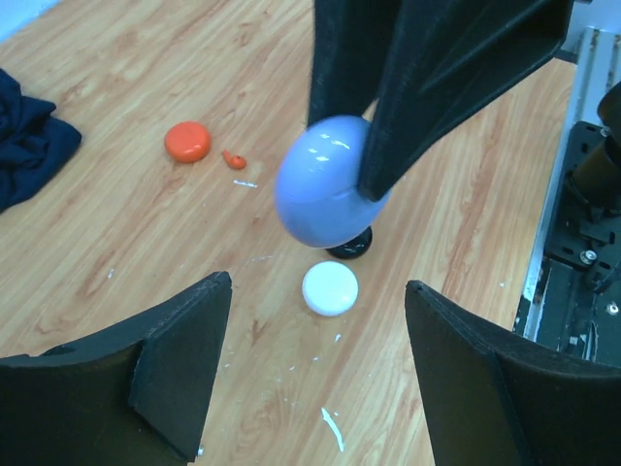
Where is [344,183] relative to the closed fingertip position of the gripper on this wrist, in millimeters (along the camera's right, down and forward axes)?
(10, -35, -28)

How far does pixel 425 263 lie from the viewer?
0.365m

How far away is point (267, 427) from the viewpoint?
0.294 meters

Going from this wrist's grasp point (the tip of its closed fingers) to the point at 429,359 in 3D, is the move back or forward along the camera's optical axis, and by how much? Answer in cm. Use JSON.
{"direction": "back", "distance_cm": 3.8}

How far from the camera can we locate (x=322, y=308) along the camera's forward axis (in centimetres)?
32.3

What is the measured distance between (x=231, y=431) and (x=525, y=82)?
1.740ft

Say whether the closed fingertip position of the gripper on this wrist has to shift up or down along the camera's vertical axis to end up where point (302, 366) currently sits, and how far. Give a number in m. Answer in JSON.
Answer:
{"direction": "down", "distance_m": 0.090}

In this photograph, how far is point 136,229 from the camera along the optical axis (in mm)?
374

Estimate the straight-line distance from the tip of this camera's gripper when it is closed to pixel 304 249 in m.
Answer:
0.220

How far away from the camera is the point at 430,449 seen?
0.290 metres

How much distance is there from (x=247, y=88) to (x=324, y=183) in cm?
40.1

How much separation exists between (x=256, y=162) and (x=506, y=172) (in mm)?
279

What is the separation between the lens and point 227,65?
0.492 m

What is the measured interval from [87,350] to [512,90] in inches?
21.61

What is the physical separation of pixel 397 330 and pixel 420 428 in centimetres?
7.9

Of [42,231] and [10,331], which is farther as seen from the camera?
[42,231]

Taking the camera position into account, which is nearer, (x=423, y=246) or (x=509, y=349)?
(x=509, y=349)

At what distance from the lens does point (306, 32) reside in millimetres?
529

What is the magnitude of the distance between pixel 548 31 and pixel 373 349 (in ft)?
0.865

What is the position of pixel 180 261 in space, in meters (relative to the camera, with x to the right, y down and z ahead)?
(-0.129, 0.024, 0.359)

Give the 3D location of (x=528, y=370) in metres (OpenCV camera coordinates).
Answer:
(0.035, 0.022, 0.062)

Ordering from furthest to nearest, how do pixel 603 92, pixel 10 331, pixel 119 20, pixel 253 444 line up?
1. pixel 119 20
2. pixel 603 92
3. pixel 10 331
4. pixel 253 444

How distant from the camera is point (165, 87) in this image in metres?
0.469

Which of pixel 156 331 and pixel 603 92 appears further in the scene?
pixel 603 92

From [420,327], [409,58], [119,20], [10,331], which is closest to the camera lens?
[409,58]

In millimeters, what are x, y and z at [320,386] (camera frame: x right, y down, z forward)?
(3, 123, 310)

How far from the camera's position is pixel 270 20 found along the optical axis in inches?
21.26
